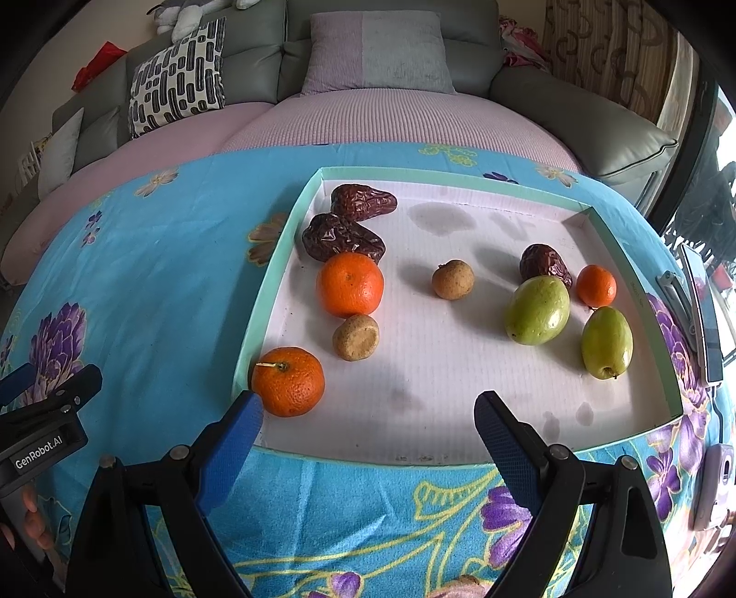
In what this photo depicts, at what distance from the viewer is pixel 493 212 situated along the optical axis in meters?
0.240

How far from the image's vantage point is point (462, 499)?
11.5 cm

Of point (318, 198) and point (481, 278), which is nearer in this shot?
point (481, 278)

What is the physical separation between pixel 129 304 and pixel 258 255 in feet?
0.429

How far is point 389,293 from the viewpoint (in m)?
0.184

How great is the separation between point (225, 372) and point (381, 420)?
96 mm

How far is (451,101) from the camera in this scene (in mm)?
487

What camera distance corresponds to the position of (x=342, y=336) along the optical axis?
0.473 ft

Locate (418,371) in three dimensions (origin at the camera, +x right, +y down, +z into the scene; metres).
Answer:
(0.029, 0.031, 0.154)

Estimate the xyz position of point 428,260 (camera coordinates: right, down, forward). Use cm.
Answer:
(4.6, -4.1, 20.1)

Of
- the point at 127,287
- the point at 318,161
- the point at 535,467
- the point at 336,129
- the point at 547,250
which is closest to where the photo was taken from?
the point at 535,467

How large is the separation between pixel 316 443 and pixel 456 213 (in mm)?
217

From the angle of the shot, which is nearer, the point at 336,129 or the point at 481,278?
the point at 481,278

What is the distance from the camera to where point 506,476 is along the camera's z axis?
7.6 cm

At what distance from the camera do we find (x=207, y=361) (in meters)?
0.157

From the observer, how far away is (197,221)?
0.810 feet

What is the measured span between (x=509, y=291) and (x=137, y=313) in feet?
0.969
